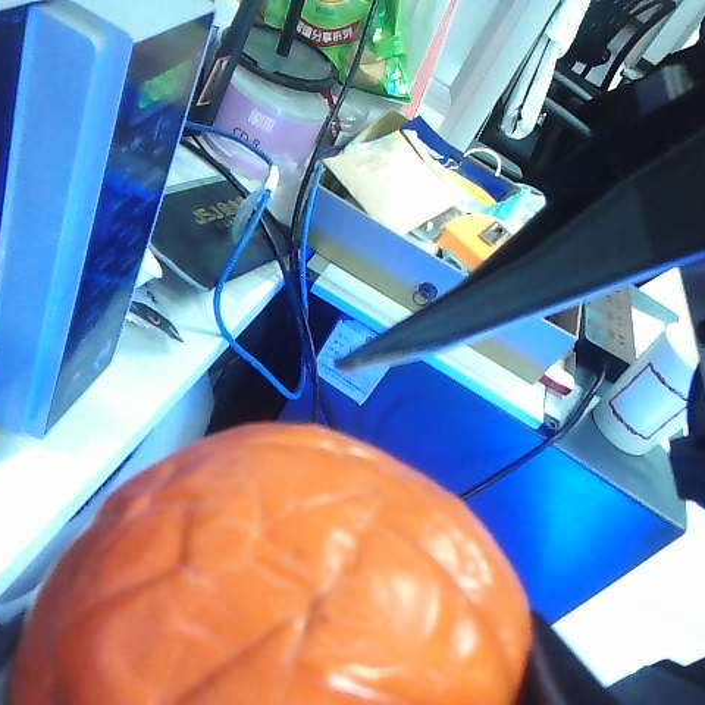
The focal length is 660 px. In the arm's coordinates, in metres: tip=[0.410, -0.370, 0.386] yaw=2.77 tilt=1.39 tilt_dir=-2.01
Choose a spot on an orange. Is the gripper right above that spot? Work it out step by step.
Orange: at (290, 575)
Going straight down, the gripper lands at: (279, 621)
Error right in the image ≈ -0.005 m
Error up in the image ≈ -0.005 m (measured parallel to the ground, though from here the point appears above the landing spot)
Image right, in the arm's axes = (cos(yaw), sin(yaw)) = (cos(2.77), sin(2.77)) = (-0.932, 0.363)
Image up, in the arm's axes = (-sin(yaw), cos(yaw)) = (-0.363, -0.932)
Move = error right × image right + error up × image up = -0.005 × (-0.932, 0.363) + (-0.005) × (-0.363, -0.932) = (0.006, 0.003) m
Goal = tip + move = (0.410, -0.370) + (0.006, 0.003) = (0.416, -0.367) m
Length of the move = √(0.006² + 0.003²) = 0.007 m
Lined up (within 0.02 m)? 0.007 < 0.02, so yes
